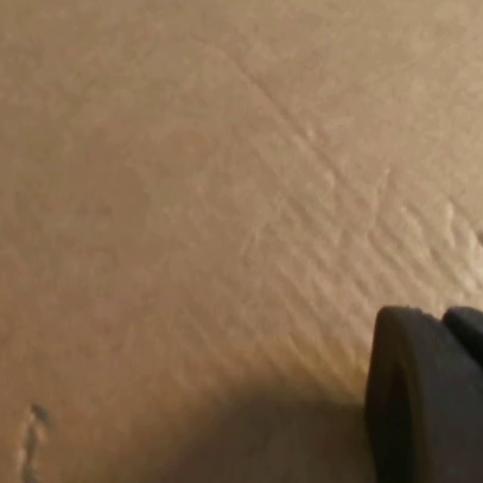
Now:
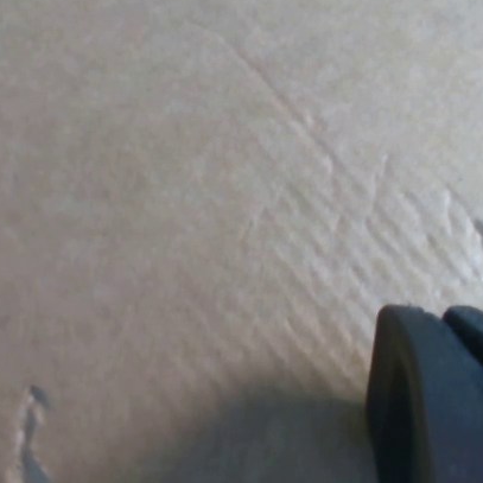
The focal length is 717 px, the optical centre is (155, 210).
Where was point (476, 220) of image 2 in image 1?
[479, 232]
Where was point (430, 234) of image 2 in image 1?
[433, 247]
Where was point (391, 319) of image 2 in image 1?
on the gripper
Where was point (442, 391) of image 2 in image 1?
on the gripper
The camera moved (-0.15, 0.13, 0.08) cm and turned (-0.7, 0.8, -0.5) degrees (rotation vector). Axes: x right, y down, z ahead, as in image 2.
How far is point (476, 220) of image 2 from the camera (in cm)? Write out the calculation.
Match in image 1: (479, 232)
Lens distortion: small
Corrected for the turn = (479, 232) rotated by (0.7, -0.8, 0.5) degrees = (467, 226)
Shift in x = 467 − 476 = -9 px, too small to triangulate
Depth by eye ≈ 14.6 cm
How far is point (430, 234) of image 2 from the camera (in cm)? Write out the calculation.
Match in image 1: (433, 247)
Lens distortion: small
Corrected for the turn = (433, 247) rotated by (0.7, -0.8, 0.5) degrees = (421, 240)
Shift in x = 421 − 430 = -9 px, too small to triangulate
Depth by eye ≈ 14.2 cm
